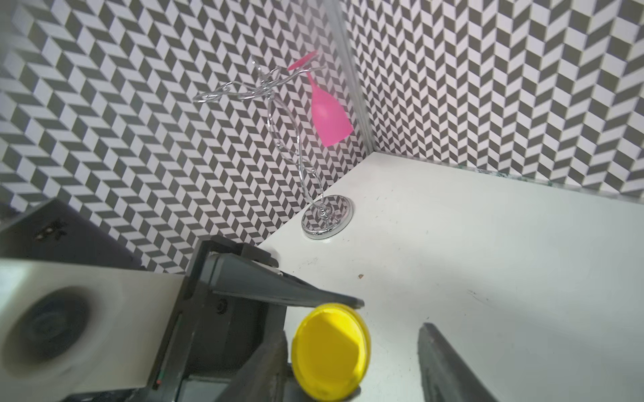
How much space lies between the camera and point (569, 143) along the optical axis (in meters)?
0.40

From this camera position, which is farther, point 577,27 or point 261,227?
point 261,227

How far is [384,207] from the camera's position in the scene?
58.3cm

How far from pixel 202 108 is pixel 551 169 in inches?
29.69

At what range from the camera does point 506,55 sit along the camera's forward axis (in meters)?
0.40

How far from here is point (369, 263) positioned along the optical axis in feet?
1.53

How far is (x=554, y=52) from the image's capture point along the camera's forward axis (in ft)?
1.14

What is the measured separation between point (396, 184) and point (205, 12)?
22.90 inches

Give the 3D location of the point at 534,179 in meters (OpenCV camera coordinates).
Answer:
(0.413, -0.060, 0.472)

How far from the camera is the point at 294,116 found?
0.66 metres

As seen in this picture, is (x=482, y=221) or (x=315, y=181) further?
(x=315, y=181)

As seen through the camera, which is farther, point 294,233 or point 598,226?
point 294,233

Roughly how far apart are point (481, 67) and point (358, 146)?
0.44 m

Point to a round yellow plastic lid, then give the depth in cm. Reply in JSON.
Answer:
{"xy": [330, 351], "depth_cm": 9.1}

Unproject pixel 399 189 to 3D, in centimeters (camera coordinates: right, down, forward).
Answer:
(17.4, -5.2, 61.9)

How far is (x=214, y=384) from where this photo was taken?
0.10 meters

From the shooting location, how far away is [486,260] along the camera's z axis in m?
0.39

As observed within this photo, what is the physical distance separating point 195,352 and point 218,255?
4.5 cm
